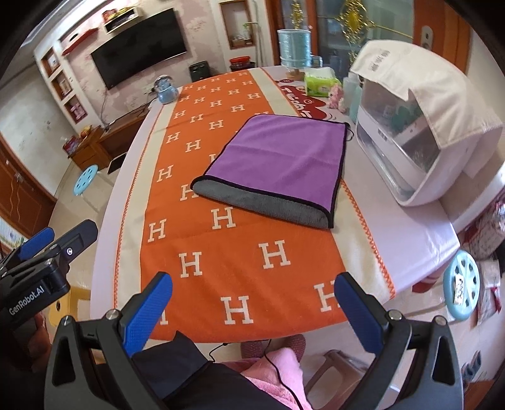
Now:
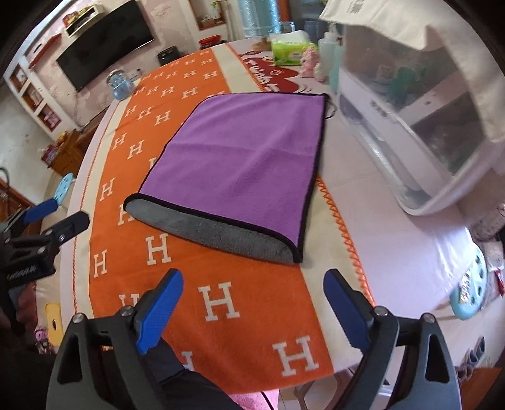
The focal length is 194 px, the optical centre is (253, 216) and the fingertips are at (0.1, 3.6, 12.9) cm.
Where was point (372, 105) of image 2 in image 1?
[378, 133]
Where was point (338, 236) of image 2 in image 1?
[355, 215]
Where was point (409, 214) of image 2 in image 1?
[401, 205]
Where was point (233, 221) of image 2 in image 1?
[290, 197]
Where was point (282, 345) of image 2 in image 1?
[320, 285]
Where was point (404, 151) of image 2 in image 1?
[396, 160]
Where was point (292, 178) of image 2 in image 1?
[325, 177]
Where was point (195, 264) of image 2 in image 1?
[256, 228]
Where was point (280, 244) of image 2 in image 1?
[321, 213]
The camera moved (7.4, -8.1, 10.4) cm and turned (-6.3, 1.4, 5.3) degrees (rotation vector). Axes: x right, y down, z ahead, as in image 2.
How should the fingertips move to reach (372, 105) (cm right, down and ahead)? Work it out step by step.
In image 1: (378, 133)
Lens distortion: too large to triangulate
Estimated depth ≈ 18.0 cm
Right of the camera ≈ 15.0 cm
Down from the camera ≈ -14.1 cm
Offset = (right, down, depth) - fingertips = (15.0, -14.1, 18.0) - (0.1, 3.6, 12.9) = (14.9, -17.7, 5.1) cm
Between the fingers? no
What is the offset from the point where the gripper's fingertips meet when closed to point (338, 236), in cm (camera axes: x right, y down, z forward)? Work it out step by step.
In image 1: (355, 215)
Lens distortion: too large to triangulate
Estimated depth ≈ 22.7 cm
Right of the camera ≈ 10.7 cm
Down from the camera ≈ 2.5 cm
Offset = (right, down, depth) - fingertips = (10.7, 2.5, 22.7) - (0.1, 3.6, 12.9) = (10.6, -1.1, 9.8) cm
Between the fingers? no
